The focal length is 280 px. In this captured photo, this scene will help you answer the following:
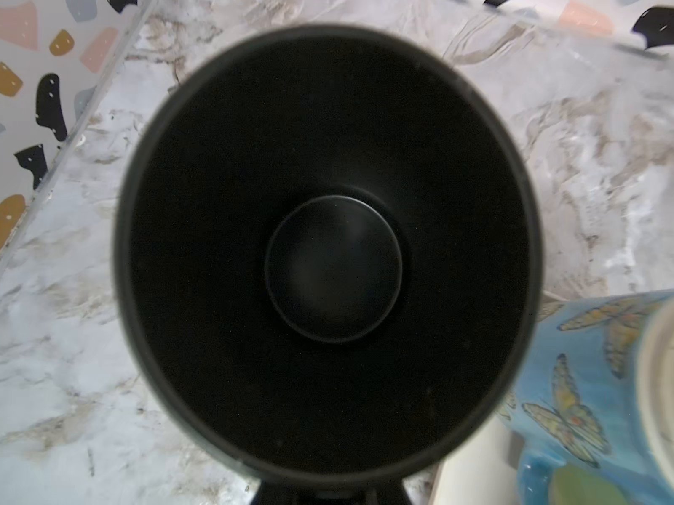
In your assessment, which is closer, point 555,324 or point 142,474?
point 555,324

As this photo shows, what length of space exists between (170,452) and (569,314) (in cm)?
25.3

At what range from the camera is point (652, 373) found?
0.095 m

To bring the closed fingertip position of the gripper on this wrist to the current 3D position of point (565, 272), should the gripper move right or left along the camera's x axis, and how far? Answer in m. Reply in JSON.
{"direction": "right", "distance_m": 0.179}

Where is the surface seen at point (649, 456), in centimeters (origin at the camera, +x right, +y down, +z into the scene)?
(10.4, 6.4, 9.3)

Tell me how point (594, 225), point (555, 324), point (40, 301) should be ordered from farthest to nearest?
point (594, 225) > point (40, 301) > point (555, 324)

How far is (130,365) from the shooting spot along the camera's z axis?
7.85 inches

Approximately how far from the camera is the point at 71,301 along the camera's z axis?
0.210m

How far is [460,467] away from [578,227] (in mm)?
196

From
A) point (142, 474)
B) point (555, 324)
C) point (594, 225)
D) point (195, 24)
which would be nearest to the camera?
point (555, 324)

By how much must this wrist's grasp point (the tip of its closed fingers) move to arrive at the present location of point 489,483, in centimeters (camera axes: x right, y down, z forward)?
(10.1, 8.9, 8.9)

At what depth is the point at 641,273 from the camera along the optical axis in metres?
0.224

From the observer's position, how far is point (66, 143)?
29.4 centimetres

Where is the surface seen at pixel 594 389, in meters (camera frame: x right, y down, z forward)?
(0.101, 0.050, 0.109)

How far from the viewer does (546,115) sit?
258 mm

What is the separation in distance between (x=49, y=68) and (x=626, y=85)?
531 millimetres

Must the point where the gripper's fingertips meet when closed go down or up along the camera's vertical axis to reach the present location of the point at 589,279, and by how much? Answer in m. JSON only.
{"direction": "up", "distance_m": 0.034}

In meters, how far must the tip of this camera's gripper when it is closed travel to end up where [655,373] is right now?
0.109

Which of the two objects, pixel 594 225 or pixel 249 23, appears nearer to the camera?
pixel 594 225

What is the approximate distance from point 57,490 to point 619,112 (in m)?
0.518

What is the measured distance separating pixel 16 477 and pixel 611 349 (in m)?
0.344

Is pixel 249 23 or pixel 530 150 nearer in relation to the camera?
pixel 530 150

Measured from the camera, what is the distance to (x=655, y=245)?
0.229m

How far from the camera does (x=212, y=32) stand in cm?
27.1

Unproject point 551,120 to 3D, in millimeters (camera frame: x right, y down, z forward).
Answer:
(189, -109, 256)

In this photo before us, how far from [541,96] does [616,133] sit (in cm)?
7.1

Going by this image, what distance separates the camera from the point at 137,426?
0.190 m
